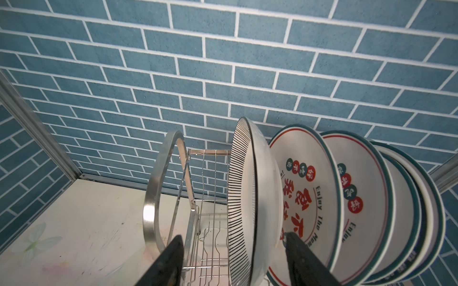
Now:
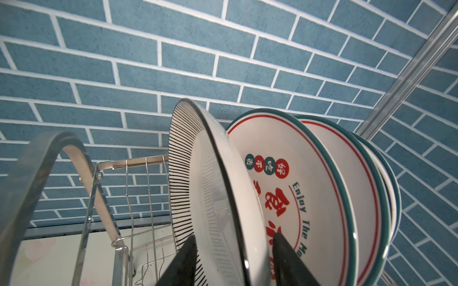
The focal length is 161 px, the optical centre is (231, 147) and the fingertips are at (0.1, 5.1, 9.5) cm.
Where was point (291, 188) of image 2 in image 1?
[314, 190]
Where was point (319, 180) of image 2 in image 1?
[330, 188]
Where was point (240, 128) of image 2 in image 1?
[284, 137]
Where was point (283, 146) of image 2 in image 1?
[311, 157]
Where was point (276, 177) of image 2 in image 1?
[306, 179]
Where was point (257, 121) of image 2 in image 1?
[295, 134]
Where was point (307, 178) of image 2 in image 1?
[326, 184]
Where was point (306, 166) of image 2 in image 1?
[326, 175]
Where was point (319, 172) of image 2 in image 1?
[330, 181]
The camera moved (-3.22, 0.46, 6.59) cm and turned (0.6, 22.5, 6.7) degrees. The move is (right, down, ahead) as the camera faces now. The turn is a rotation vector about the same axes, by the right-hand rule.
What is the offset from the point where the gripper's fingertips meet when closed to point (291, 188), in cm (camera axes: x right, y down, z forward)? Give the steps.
Match in image 1: (314, 190)
Lens distortion: small
With the camera's turn undone = (314, 190) rotated by (-0.6, -22.5, -6.7) degrees = (249, 181)
Shift in x = 249 - 291 = -42 px
Pixels from centre = 249 - 231 = 18 px
Depth = (focal length · move right - pixels from centre · move ahead) / shift = (161 · (-3.22) - 18 · 6.59) / (-42) = (-518.42 - 118.62) / (-42) = -637.04 / (-42) = 15.2 cm
Right of the camera ≈ 5.7 cm
Down from the camera ≈ 3.6 cm
Offset = (right, down, depth) - fingertips = (5.7, 3.6, 15.2) - (0.1, 5.1, 9.5) = (5.6, -1.5, 5.7) cm
Between the fingers? no
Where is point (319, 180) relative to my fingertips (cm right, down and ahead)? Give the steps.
Match in image 1: (330, 188)
Lens distortion: small
With the camera's turn undone = (330, 188) rotated by (-0.6, -22.5, -6.7) degrees = (260, 177)
Shift in x = 260 - 319 = -59 px
Pixels from centre = 260 - 231 = 29 px
Depth = (focal length · move right - pixels from centre · move ahead) / shift = (161 · (-3.22) - 29 · 6.59) / (-59) = (-518.42 - 191.11) / (-59) = -709.53 / (-59) = 12.0 cm
Right of the camera ≈ 6.6 cm
Down from the camera ≈ 2.3 cm
Offset = (right, down, depth) - fingertips = (6.6, 2.3, 12.0) - (0.1, 5.1, 9.5) = (6.5, -2.8, 2.5) cm
Between the fingers? no
